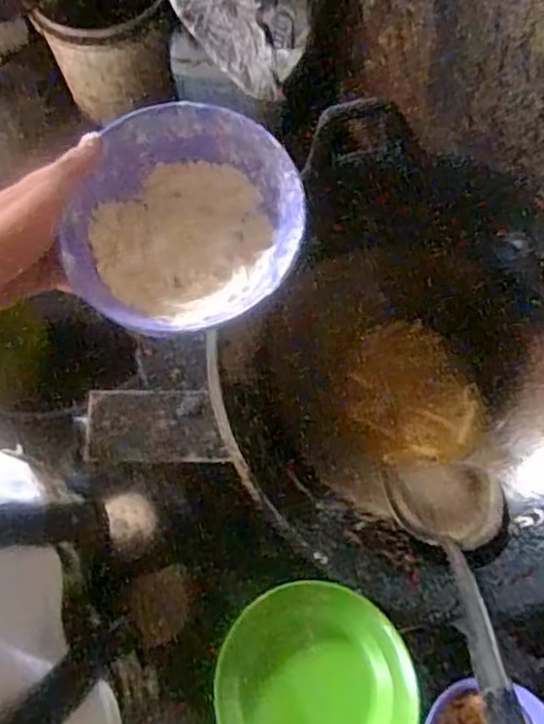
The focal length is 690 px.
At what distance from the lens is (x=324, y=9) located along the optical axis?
3.989ft

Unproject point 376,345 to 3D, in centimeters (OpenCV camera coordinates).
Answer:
(11.8, -2.3, 81.7)

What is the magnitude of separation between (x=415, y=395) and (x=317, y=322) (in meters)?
0.136

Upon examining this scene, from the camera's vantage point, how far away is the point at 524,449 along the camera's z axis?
0.773 m

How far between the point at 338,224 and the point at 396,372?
0.181 meters

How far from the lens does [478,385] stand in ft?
2.671

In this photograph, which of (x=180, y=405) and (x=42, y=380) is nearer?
(x=180, y=405)

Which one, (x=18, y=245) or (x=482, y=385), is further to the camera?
(x=482, y=385)

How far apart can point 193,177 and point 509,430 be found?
19.55 inches

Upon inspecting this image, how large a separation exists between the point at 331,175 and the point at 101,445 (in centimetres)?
42.8

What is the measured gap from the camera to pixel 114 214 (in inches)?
17.09

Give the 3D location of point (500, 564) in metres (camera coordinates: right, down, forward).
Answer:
(0.207, 0.180, 0.697)

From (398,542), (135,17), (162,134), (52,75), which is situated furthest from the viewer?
(52,75)

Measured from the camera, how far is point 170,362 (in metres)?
0.940

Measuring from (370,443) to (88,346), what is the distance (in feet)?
2.347

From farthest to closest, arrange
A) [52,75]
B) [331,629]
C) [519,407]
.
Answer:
[52,75], [331,629], [519,407]

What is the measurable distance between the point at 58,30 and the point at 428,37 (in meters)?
0.727

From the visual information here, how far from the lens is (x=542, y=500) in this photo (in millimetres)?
737

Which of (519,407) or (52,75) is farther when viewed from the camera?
(52,75)

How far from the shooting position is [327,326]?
80.9 centimetres

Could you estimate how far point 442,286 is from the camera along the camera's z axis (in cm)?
81.4

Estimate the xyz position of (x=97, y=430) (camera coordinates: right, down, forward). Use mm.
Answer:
(-218, 82, 869)

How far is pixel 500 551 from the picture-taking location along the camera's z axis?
710mm
